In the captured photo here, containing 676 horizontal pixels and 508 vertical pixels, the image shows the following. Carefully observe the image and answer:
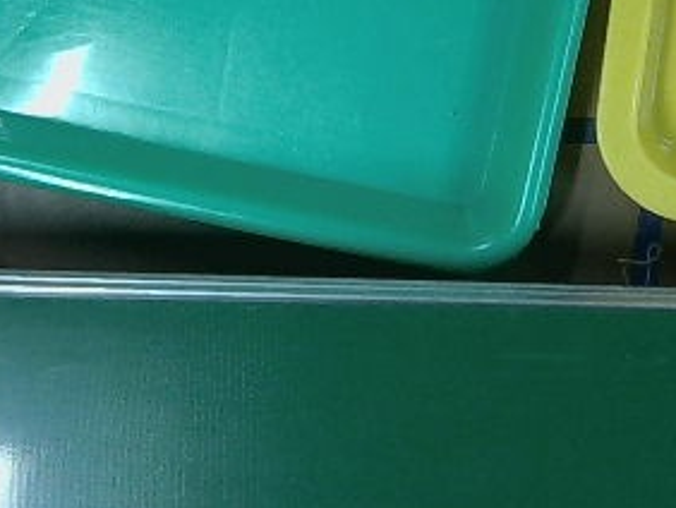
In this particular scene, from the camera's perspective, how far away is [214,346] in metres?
0.372

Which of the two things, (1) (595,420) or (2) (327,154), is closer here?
(1) (595,420)

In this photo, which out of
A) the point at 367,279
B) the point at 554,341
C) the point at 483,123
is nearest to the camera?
the point at 554,341

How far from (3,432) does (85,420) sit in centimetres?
2.7

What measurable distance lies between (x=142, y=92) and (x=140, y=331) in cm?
10.1

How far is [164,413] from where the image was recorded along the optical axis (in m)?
0.377

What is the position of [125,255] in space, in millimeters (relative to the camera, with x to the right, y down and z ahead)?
(-82, 0, 441)

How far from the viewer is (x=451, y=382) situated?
368 millimetres

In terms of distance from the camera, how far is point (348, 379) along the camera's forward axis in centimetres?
37.0

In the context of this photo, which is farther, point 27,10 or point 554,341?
point 27,10

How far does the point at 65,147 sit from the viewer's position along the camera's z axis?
16.49 inches

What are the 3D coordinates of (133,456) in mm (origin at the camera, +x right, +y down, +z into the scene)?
(-67, 66, 381)

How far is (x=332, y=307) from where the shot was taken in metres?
0.366

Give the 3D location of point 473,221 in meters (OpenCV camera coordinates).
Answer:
(0.050, -0.012, 0.410)

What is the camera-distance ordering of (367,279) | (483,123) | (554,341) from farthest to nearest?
(483,123) → (367,279) → (554,341)

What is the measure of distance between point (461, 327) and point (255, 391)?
0.232ft

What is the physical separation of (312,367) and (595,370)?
92mm

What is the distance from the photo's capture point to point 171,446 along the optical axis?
14.93 inches

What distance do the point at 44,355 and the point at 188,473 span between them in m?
0.061

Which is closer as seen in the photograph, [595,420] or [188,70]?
[595,420]

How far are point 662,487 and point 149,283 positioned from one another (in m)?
0.181

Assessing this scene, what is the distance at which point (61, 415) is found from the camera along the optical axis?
0.380 m

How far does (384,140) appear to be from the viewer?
419mm
